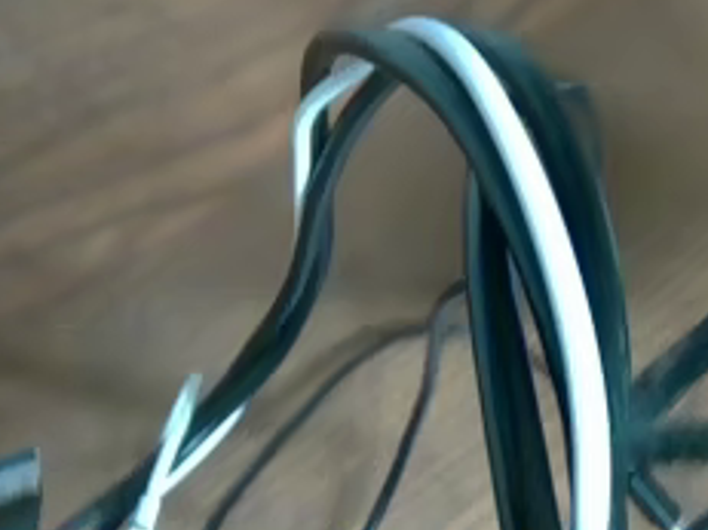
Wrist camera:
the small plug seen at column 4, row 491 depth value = 36 centimeters
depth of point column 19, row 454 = 36 centimeters
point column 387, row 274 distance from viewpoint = 41 centimeters
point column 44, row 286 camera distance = 39 centimeters
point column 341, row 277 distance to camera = 41 centimeters
